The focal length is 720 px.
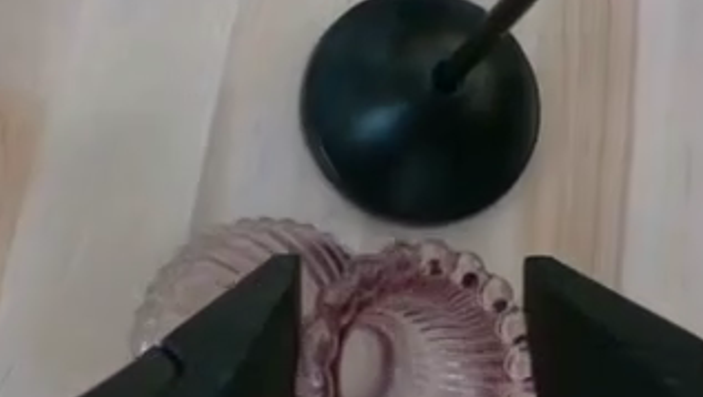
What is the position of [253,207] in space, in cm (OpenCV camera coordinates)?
(-3.0, 0.3, 22.2)

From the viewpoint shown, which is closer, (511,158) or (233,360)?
(233,360)

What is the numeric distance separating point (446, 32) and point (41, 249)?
0.451 ft

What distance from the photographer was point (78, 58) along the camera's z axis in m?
0.22

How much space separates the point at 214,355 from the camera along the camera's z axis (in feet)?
0.24

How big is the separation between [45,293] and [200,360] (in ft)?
0.50

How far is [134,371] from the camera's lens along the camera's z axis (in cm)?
7.0

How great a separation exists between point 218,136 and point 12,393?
9.4 cm

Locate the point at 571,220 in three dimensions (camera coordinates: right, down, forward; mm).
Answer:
(75, 7, 245)

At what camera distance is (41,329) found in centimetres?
20.6

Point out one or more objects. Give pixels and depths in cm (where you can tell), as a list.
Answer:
- tall black holder [424,134]: 21.7 cm
- pink glass holder [413,384]

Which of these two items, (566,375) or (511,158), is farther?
(511,158)

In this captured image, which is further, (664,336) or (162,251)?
(162,251)

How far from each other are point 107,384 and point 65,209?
15.5 cm

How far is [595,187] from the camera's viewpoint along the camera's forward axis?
0.816 ft

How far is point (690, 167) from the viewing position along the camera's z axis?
0.26 m

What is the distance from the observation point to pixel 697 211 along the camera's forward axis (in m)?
0.26

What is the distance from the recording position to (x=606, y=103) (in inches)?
9.97
